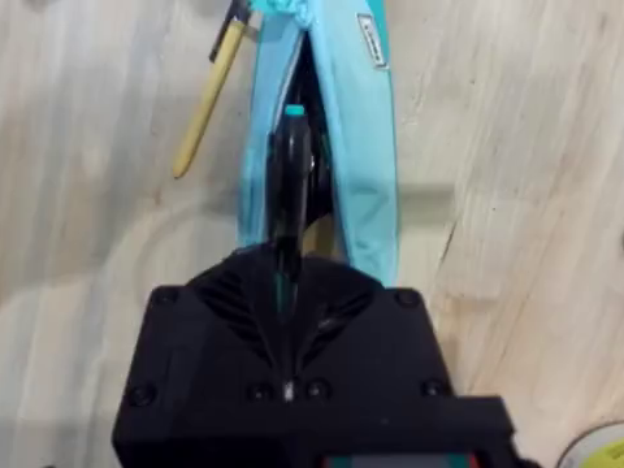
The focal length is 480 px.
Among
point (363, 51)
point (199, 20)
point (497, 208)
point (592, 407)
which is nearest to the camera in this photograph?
point (363, 51)

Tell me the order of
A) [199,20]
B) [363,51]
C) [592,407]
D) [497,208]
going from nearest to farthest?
[363,51], [199,20], [497,208], [592,407]

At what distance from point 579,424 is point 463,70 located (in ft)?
0.90

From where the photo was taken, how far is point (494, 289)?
352 millimetres

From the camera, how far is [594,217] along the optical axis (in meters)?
0.35

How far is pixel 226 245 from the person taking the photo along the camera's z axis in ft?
1.13

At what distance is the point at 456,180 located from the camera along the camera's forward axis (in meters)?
0.34

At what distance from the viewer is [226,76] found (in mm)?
324

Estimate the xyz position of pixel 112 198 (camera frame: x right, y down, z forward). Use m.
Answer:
(-0.145, -0.026, 0.336)

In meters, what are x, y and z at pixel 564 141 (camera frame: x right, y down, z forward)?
(0.173, -0.064, 0.337)

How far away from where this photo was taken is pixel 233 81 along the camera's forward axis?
326 mm

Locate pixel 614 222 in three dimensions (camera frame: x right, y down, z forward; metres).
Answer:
(0.211, -0.008, 0.347)

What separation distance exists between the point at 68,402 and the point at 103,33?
0.28 metres

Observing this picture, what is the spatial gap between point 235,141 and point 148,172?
6.7cm

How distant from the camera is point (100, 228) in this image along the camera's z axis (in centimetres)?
33.9

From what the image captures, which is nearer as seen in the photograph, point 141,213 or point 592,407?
point 141,213

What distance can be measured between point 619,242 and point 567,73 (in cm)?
12.4

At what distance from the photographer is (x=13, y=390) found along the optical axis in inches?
14.08

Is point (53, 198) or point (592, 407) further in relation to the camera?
point (592, 407)

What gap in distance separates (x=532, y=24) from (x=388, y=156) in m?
0.16

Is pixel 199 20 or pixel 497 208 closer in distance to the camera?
pixel 199 20

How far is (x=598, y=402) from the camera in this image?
368 millimetres

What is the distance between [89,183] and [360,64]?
0.21m
